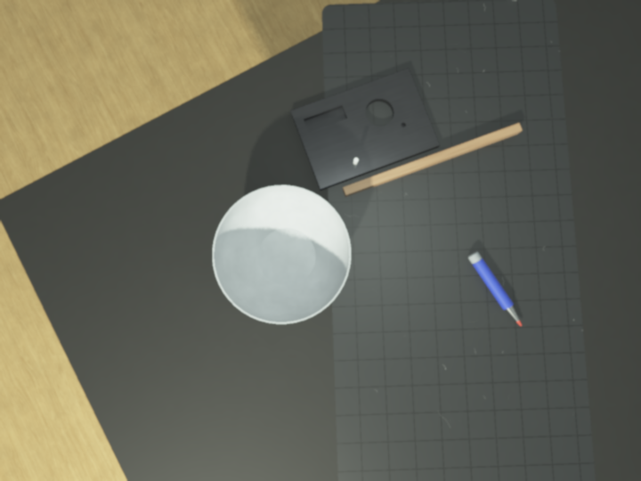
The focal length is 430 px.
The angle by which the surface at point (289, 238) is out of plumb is 90°.
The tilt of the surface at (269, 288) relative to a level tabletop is 42°.
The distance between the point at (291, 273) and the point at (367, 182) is 13.9 cm.
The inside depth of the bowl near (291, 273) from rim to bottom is 6.7 cm.
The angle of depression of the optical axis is 85°.
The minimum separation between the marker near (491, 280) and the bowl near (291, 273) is 15.0 cm.
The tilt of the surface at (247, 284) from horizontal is 52°.
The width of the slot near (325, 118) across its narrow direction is 1.7 cm.
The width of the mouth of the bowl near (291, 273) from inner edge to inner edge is 14.0 cm.
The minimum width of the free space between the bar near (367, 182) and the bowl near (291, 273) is 4.2 cm.
